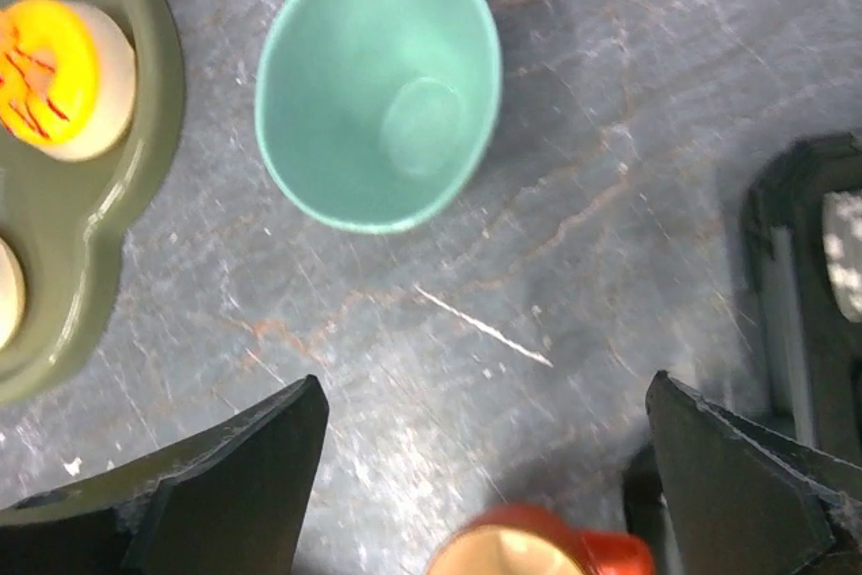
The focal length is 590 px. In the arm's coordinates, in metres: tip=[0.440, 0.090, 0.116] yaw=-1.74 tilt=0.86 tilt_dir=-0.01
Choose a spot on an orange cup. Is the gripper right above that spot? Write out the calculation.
Orange cup: at (521, 574)
Spot straight below the gripper: (533, 354)
Gap right in the image ≈ 0.001 m
Gap up in the image ≈ -0.074 m
Image right, in the arm's axes = (cos(yaw), sin(yaw)) = (cos(-1.74), sin(-1.74)) = (-0.168, -0.986)
Image up, in the arm's axes = (-sin(yaw), cos(yaw)) = (0.986, -0.168)
Move = gap right · image right + gap up · image up = 0.001 · (-0.168, -0.986) + (-0.074) · (0.986, -0.168) = (-0.073, 0.011) m
New position = tip + move = (0.440, 0.090) + (-0.073, 0.011) = (0.367, 0.101) m
Length of the move = √((-0.073)² + 0.011²) = 0.074 m
Lined up (within 0.02 m)? 0.074 ≥ 0.02, so no
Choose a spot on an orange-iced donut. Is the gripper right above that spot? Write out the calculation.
Orange-iced donut: at (53, 48)
Spot straight below the gripper: (533, 354)
Gap right in the image ≈ -0.201 m
Gap up in the image ≈ 0.131 m
Image right, in the arm's axes = (cos(yaw), sin(yaw)) = (cos(-1.74), sin(-1.74)) = (-0.168, -0.986)
Image up, in the arm's axes = (-sin(yaw), cos(yaw)) = (0.986, -0.168)
Move = gap right · image right + gap up · image up = -0.201 · (-0.168, -0.986) + 0.131 · (0.986, -0.168) = (0.163, 0.176) m
New position = tip + move = (0.440, 0.090) + (0.163, 0.176) = (0.603, 0.266) m
Length of the move = √(0.163² + 0.176²) = 0.240 m
Lined up (within 0.02 m)? 0.240 ≥ 0.02, so no
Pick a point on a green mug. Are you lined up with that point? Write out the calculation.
Green mug: at (381, 68)
Spot straight below the gripper: (533, 354)
Gap right in the image ≈ -0.060 m
Gap up in the image ≈ 0.118 m
Image right, in the arm's axes = (cos(yaw), sin(yaw)) = (cos(-1.74), sin(-1.74)) = (-0.168, -0.986)
Image up, in the arm's axes = (-sin(yaw), cos(yaw)) = (0.986, -0.168)
Move = gap right · image right + gap up · image up = -0.060 · (-0.168, -0.986) + 0.118 · (0.986, -0.168) = (0.126, 0.039) m
New position = tip + move = (0.440, 0.090) + (0.126, 0.039) = (0.566, 0.129) m
Length of the move = √(0.126² + 0.039²) = 0.132 m
Lined up (within 0.02 m)? 0.132 ≥ 0.02, so no
